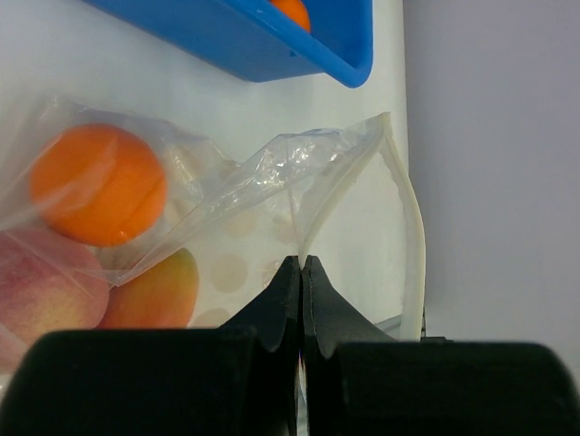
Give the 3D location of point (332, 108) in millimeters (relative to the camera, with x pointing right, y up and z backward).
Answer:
(61, 156, -529)

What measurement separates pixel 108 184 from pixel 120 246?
50 millimetres

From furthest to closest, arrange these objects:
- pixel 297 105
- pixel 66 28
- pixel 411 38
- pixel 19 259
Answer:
pixel 411 38
pixel 297 105
pixel 66 28
pixel 19 259

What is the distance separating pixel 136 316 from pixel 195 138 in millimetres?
170

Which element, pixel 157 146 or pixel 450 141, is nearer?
pixel 157 146

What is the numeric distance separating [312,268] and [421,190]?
0.686 m

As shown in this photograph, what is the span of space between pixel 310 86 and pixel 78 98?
0.299 metres

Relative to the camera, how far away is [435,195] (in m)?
0.739

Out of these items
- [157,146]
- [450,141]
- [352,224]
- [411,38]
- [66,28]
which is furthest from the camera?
[411,38]

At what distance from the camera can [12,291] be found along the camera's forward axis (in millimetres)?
192

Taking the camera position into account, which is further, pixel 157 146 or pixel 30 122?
pixel 157 146

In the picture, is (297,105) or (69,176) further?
(297,105)

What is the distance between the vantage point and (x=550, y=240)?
24.19 inches

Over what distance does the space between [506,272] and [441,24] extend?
0.509m

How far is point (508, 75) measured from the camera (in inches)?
26.27

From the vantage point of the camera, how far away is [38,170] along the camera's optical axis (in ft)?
0.715

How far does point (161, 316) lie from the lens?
0.252 metres

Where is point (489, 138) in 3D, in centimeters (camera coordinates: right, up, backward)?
(37.2, 14.8, -68.2)

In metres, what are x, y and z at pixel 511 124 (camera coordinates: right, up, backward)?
(0.403, 0.169, -0.659)

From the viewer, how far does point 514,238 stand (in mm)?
649

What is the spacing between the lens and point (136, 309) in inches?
9.57

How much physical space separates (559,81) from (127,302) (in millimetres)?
738

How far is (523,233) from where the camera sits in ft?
2.101
